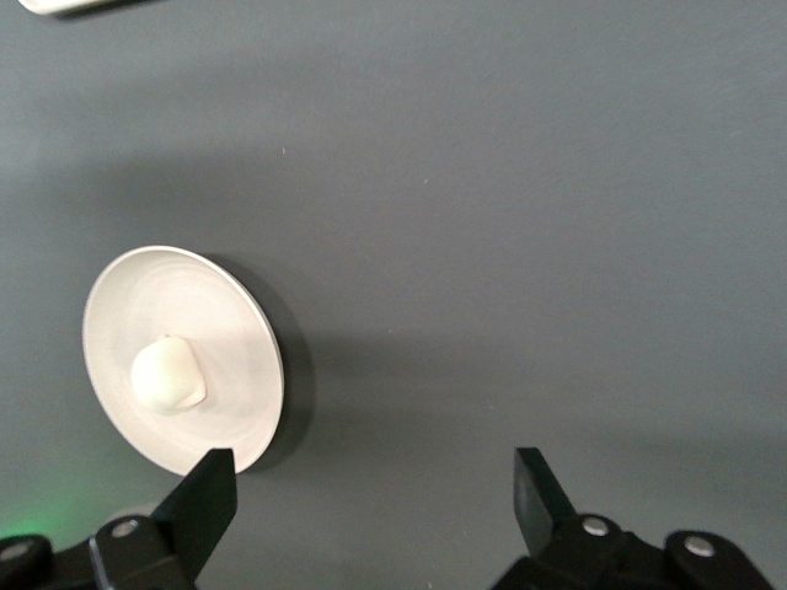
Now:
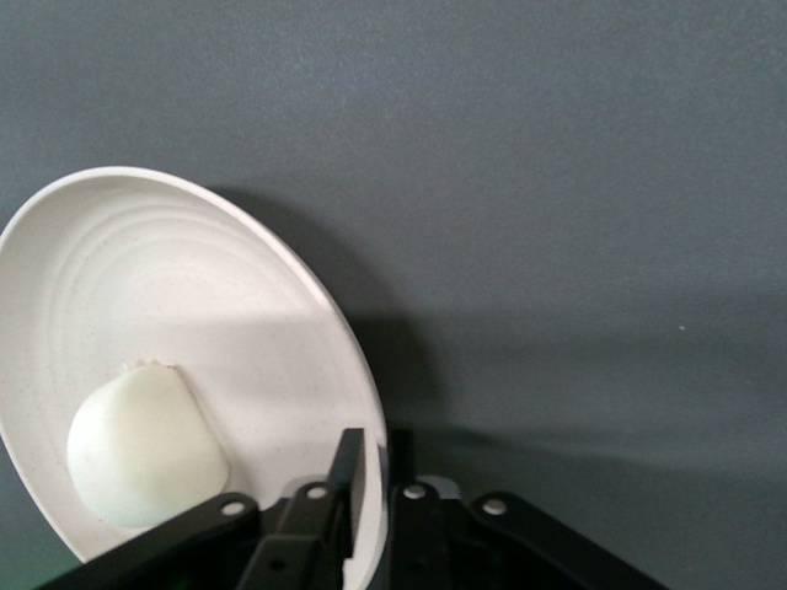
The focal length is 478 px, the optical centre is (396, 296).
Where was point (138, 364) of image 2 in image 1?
[166, 336]
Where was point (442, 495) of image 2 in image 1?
on the gripper
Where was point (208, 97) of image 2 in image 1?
[216, 216]
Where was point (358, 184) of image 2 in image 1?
[280, 263]
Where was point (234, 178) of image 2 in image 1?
[226, 253]
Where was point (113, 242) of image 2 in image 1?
[167, 279]
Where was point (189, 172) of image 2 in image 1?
[205, 247]
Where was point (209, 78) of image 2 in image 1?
[217, 207]
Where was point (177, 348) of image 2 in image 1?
[193, 330]
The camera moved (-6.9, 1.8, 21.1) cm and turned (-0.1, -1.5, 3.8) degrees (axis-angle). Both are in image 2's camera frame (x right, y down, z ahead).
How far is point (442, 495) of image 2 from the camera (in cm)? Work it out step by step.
Same point in image 1: it moves with the camera, so can't triangulate
Depth by eye ~ 13.4 cm
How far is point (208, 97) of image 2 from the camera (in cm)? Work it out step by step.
Same point in image 1: (216, 216)
Lens distortion: small
Without the rotation = (216, 216) rotated by (0.1, 1.5, -3.8) degrees = (225, 227)
Disparity in y = 227 - 97 = 130 px
Pixels from centre = 227 - 296 = -69 px
Depth = (focal length * move down - pixels from centre * move ahead) / disparity = (478 * 1.8 - (-69) * 21.1) / 130 = (860.4 - (-1455.9)) / 130 = 2316.3 / 130 = 17.8 cm
